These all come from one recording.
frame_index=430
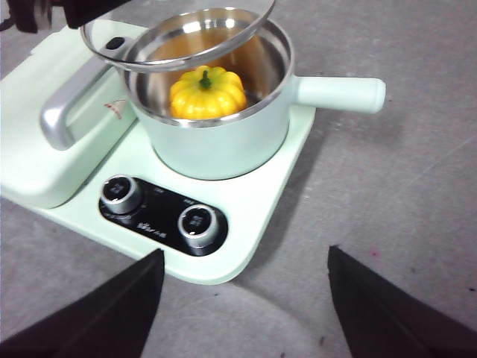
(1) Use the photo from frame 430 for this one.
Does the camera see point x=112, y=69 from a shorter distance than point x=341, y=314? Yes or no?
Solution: no
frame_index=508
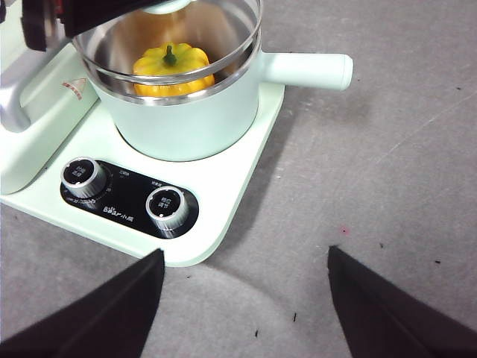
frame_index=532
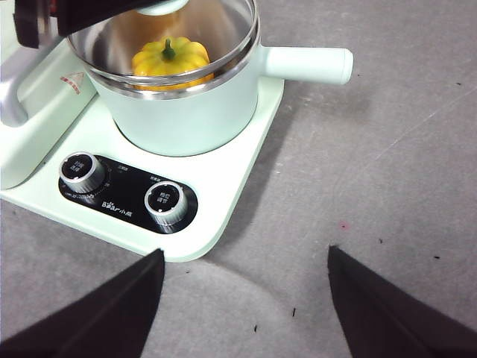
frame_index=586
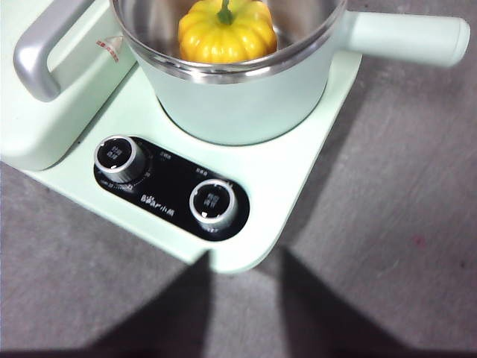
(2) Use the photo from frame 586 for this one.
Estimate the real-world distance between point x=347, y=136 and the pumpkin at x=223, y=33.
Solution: Around 0.157 m.
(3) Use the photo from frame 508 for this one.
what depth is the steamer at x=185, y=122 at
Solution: It's 0.279 m away.
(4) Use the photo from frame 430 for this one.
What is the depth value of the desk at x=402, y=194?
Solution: The desk at x=402, y=194 sits about 0.373 m away.
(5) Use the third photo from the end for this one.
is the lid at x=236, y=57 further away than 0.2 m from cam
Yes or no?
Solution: yes
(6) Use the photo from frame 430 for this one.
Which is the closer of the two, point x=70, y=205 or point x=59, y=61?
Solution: Point x=70, y=205 is the nearer one.
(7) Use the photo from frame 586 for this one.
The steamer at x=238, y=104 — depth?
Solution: Close to 0.221 m.
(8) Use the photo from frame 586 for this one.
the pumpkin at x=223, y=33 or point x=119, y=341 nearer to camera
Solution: That would be point x=119, y=341.
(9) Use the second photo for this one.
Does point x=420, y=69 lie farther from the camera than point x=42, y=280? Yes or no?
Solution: yes
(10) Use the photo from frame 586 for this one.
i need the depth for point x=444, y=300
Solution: It's about 0.268 m away.
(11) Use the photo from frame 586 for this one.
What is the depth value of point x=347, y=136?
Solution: I'd estimate 0.332 m.
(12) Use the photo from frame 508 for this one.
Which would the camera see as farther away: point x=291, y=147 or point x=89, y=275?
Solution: It would be point x=291, y=147.
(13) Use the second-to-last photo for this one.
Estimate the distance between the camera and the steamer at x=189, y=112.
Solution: It's roughly 0.274 m from the lens.
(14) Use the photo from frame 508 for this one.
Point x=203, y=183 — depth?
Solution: About 0.315 m from the camera.
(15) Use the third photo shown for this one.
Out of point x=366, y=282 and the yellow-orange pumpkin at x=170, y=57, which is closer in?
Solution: That would be point x=366, y=282.
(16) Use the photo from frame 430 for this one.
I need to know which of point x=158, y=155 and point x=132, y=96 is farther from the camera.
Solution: It's point x=158, y=155.
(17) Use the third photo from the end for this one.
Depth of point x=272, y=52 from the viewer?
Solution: Point x=272, y=52 sits about 0.486 m away.
